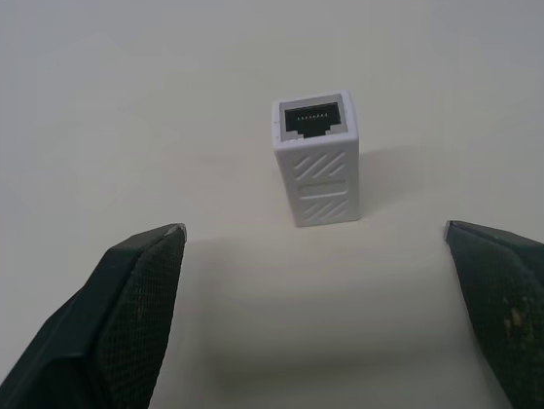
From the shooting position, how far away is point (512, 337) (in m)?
0.068

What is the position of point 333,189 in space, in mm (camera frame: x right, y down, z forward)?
(16, -4, 99)

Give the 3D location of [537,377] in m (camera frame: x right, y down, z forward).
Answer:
(0.044, 0.029, 0.062)

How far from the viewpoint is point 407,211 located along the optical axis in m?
0.108

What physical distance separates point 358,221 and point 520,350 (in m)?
0.052

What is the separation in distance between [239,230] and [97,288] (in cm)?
5.3

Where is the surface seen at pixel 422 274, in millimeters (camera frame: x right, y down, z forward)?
(40, 18, 99)

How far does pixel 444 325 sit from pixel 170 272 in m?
0.067

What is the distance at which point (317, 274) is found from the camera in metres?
0.104

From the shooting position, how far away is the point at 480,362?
0.285ft

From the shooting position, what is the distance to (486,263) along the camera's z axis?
78mm

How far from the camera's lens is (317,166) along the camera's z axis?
94mm

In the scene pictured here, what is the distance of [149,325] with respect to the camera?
0.075 m

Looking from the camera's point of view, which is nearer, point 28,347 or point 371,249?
point 28,347

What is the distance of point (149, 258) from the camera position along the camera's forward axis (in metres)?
0.076

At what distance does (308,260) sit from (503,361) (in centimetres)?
5.1

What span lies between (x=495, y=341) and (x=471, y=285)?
0.53 inches

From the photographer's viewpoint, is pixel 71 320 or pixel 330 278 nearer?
pixel 71 320

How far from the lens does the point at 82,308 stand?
6.2cm

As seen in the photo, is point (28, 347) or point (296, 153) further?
point (296, 153)
